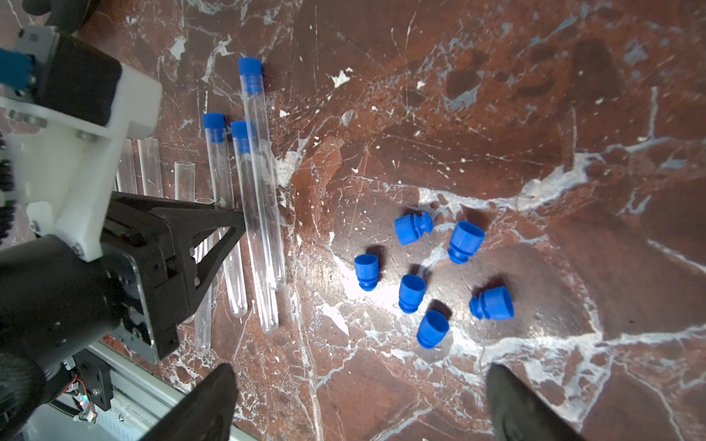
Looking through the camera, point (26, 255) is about 13.4 cm away.
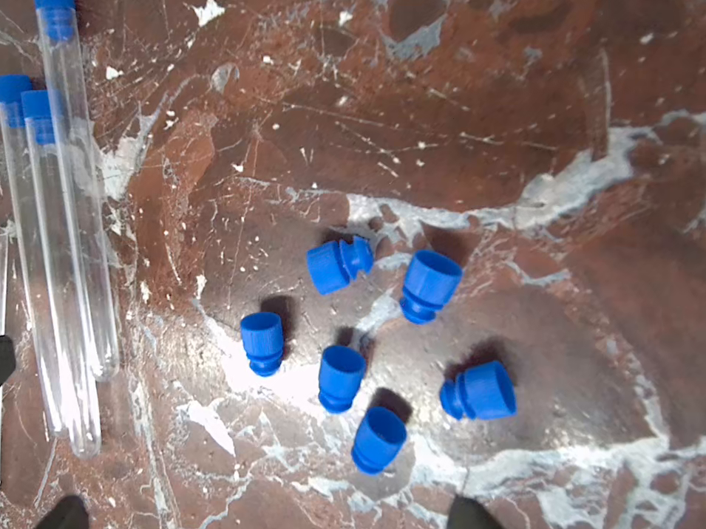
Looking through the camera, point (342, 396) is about 17.9 cm away.
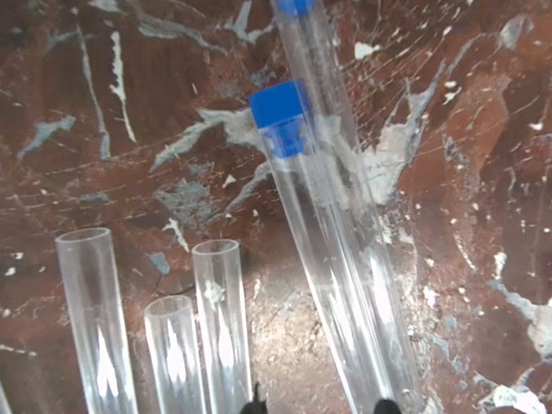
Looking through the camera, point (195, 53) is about 12.8 cm away.
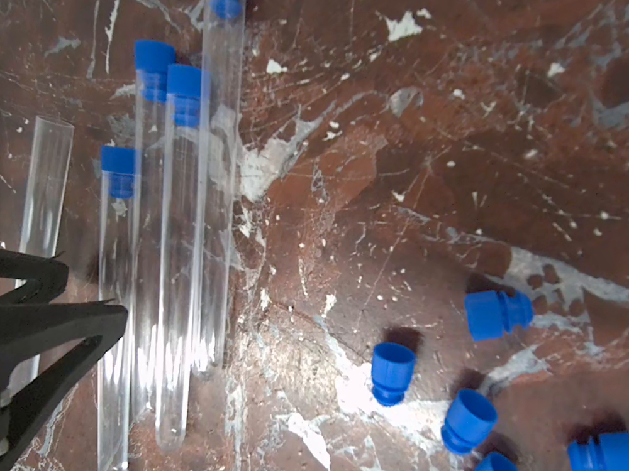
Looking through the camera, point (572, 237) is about 14.2 cm away.
